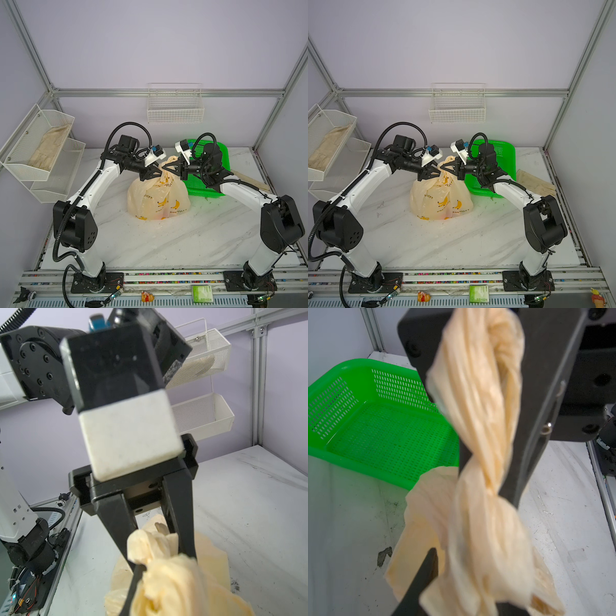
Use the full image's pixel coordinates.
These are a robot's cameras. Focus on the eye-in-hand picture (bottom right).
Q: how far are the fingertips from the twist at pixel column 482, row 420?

About 7.8 cm

